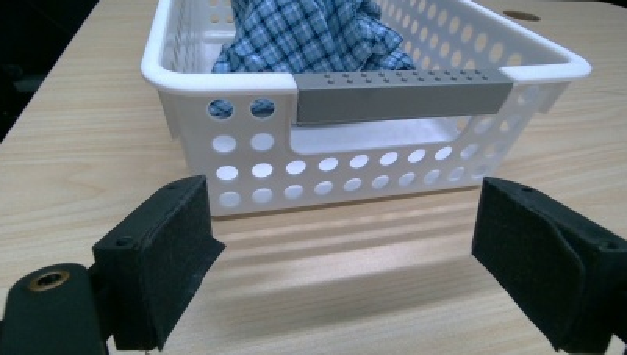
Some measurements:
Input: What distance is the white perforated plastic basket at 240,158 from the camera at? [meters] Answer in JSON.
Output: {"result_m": 0.132}
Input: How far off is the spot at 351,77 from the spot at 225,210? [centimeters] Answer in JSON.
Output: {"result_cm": 8.1}
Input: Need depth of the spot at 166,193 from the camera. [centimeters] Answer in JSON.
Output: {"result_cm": 8.5}
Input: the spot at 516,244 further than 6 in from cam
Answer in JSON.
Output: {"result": false}
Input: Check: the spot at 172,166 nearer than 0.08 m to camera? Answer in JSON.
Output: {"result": false}
